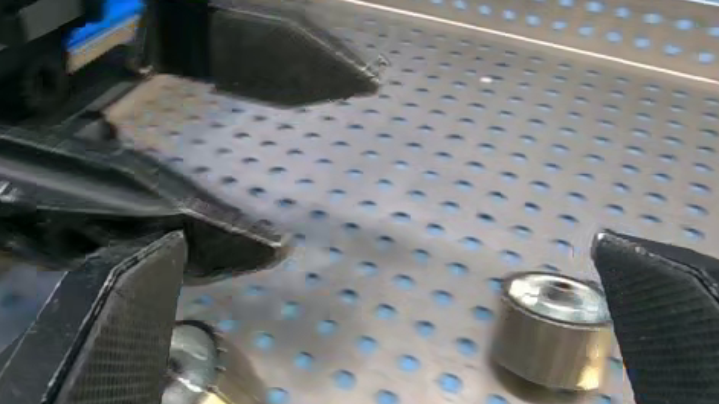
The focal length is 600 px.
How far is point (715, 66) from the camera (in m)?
0.30
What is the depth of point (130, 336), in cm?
7.8
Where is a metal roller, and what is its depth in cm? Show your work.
Location: (551, 339)
Opposite edges: (543, 387), (565, 276)
Span in pixels = √((565 - 543)² + (387 - 276)²) = 113 px
Actual span ≈ 3.3 cm
Depth = focal length · actual span / span in pixels = 600 · 3.3 / 113 = 17.5 cm
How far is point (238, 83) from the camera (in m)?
0.17
